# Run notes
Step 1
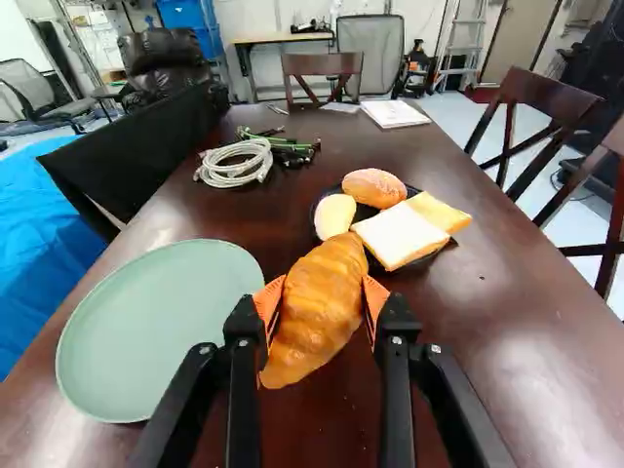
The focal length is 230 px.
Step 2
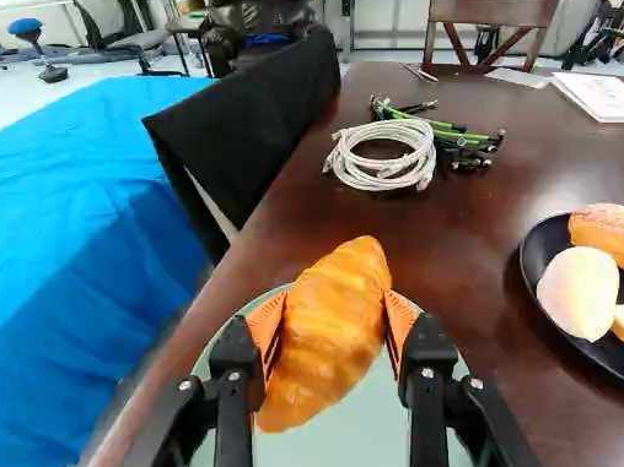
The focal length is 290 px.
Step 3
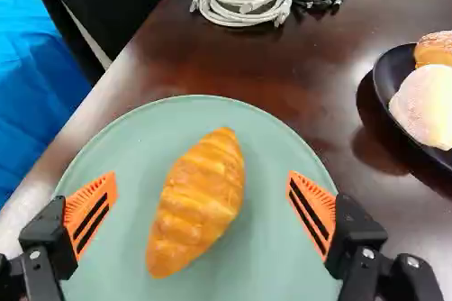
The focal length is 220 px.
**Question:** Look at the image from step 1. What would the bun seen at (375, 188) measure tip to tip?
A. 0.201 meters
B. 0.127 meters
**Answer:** B.

